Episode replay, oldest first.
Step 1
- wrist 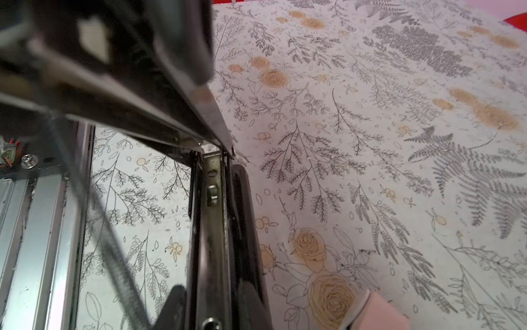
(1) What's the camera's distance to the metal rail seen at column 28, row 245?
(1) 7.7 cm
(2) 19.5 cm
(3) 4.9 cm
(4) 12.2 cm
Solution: (2)
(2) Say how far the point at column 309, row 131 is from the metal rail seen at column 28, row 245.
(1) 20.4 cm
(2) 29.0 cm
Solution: (2)
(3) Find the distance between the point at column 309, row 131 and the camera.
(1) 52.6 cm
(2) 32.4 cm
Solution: (2)
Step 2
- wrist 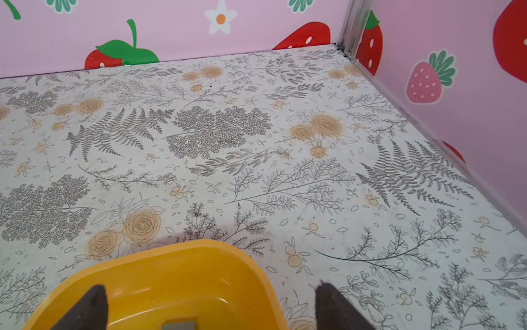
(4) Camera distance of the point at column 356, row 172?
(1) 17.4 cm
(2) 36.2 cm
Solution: (2)
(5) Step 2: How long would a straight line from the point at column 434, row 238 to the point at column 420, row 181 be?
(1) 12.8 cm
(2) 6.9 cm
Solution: (2)
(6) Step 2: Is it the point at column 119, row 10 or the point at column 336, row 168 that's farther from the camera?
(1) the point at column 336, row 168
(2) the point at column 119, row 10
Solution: (2)
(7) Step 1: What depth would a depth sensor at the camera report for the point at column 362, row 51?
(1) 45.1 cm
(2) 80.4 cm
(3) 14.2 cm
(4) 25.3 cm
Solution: (1)
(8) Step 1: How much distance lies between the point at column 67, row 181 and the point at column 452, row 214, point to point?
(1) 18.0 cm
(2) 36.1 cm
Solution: (2)
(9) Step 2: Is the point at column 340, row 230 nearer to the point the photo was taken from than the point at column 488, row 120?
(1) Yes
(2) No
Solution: (1)
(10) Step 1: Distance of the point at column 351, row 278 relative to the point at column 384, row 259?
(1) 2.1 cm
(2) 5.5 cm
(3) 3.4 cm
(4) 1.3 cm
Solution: (3)
